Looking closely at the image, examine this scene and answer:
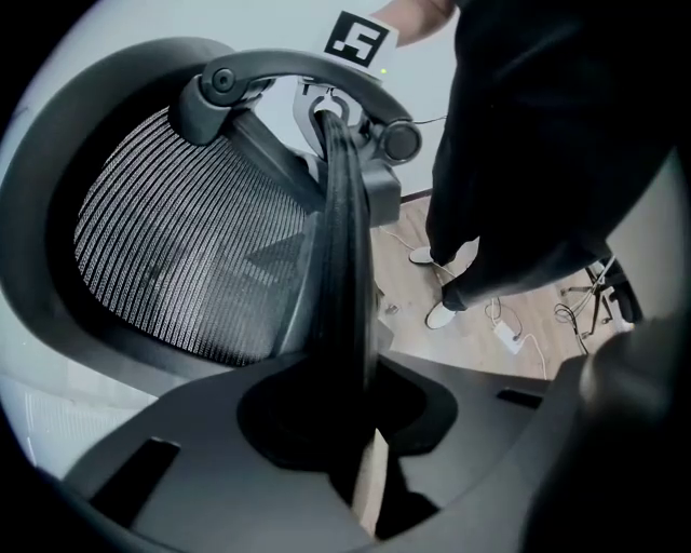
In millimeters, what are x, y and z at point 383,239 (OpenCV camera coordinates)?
(292, -273, 1201)

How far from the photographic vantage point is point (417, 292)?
0.972m

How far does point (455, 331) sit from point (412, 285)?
37.6 centimetres

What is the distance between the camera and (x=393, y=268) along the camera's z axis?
108.1 cm

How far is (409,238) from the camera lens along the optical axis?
3.777 ft

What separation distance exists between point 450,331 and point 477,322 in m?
0.186

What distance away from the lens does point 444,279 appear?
96.0 cm

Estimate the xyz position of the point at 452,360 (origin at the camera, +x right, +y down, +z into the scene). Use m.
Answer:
(0.600, 0.476, 0.753)

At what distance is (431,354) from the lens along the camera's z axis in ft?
2.615

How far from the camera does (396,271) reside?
1.065 meters

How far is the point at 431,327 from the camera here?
0.835 metres

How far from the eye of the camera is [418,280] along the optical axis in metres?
1.003

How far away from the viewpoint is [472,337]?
77.4 cm

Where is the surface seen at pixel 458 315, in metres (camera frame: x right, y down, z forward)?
(0.677, 0.245, 0.848)
